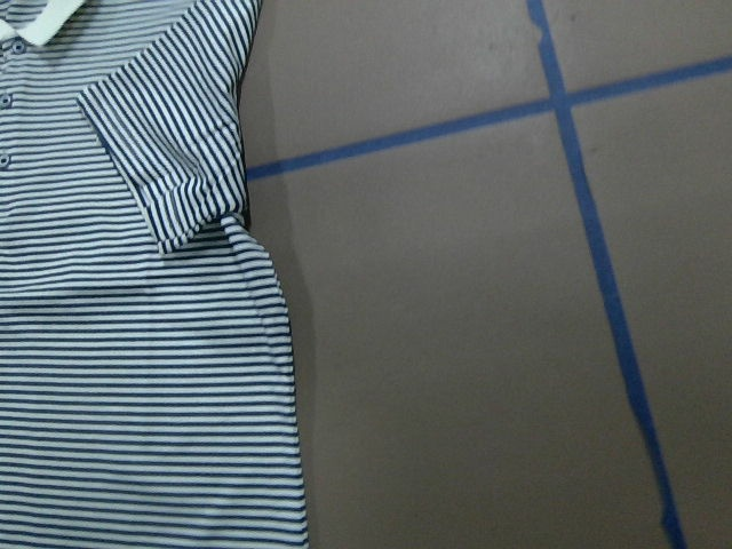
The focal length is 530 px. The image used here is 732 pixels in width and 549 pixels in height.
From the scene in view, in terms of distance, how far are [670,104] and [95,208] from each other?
15.57 inches

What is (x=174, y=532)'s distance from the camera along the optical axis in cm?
33.2

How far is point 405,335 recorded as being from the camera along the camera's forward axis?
330mm

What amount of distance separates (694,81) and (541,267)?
0.149 metres

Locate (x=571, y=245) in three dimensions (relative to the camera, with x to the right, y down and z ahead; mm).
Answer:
(123, -17, 320)

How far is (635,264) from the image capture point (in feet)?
1.019

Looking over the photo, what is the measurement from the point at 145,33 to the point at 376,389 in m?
0.326

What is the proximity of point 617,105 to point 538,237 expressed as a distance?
0.097m

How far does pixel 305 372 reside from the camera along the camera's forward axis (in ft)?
1.109

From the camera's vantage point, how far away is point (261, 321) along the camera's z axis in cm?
34.3

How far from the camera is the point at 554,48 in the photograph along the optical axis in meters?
0.345

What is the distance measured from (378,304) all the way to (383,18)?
20.4 centimetres

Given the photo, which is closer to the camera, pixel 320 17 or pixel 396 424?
pixel 396 424

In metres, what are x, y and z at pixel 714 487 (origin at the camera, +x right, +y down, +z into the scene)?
(0.186, 0.115, 0.282)

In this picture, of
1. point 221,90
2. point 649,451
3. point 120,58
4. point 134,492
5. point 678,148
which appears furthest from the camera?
point 120,58

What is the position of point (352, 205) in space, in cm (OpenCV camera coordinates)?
(-1.0, -4.5, 35.3)

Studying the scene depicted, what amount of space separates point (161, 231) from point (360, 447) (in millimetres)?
199

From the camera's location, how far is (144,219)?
0.376m

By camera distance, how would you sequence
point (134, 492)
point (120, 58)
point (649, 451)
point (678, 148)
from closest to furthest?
point (649, 451) → point (678, 148) → point (134, 492) → point (120, 58)

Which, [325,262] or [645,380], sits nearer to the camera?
[645,380]

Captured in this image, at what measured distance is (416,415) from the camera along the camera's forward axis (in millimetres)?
319

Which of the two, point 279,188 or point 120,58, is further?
point 120,58

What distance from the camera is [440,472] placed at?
311 millimetres
